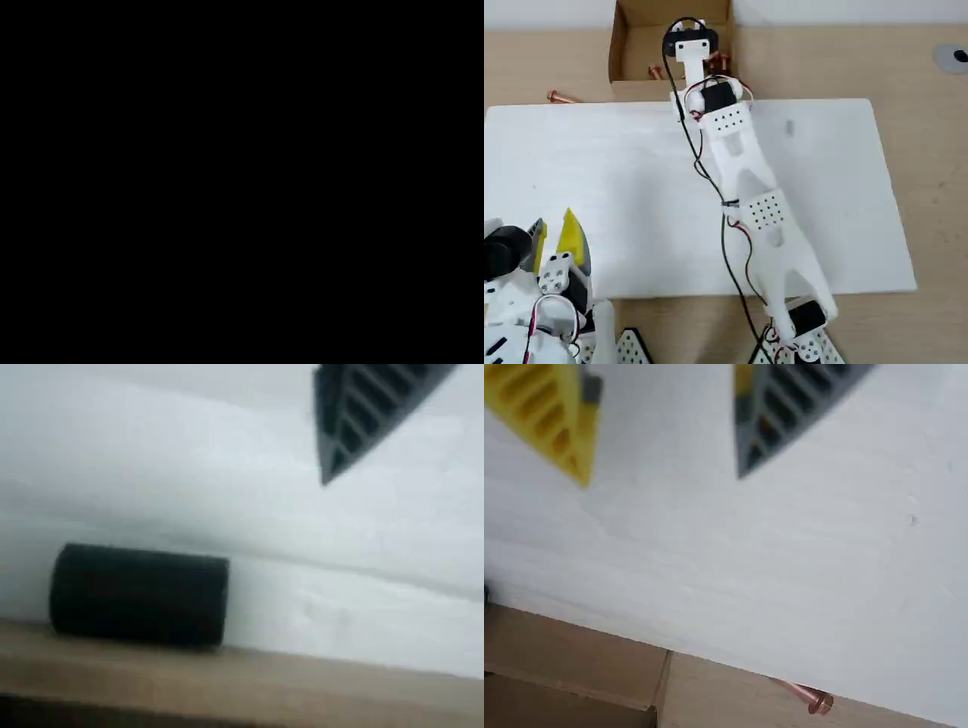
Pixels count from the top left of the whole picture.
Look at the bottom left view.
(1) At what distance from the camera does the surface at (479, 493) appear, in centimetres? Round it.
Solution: I'd say 14 centimetres.
